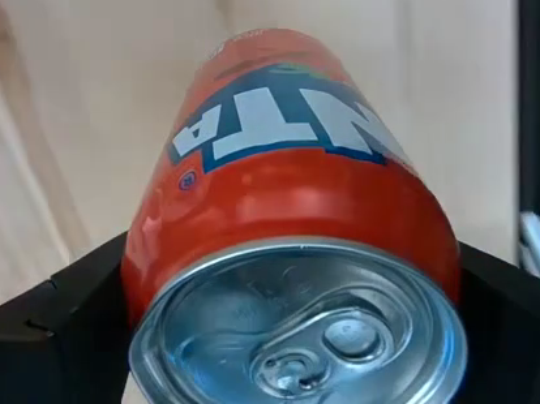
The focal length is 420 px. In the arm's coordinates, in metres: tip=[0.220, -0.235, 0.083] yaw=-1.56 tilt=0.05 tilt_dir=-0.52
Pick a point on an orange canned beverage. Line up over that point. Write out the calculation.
Orange canned beverage: pixel (295, 183)
Where the gripper would land: (277, 246)
Gap right in the image ≈ -0.002 m
Gap up in the image ≈ 0.029 m
Image right, in the arm's axes = (cos(yaw), sin(yaw)) = (cos(-1.56), sin(-1.56)) = (0.011, -1.000)
Image up, in the arm's axes = (-sin(yaw), cos(yaw)) = (1.000, 0.011)
Move = gap right · image right + gap up · image up = -0.002 · (0.011, -1.000) + 0.029 · (1.000, 0.011) = (0.029, 0.002) m
New position = tip + move = (0.220, -0.235) + (0.029, 0.002) = (0.249, -0.233) m
Distance to move = √(0.029² + 0.002²) = 0.029 m
Lined up before the move (within 0.02 m)? 0.029 ≥ 0.02, so no
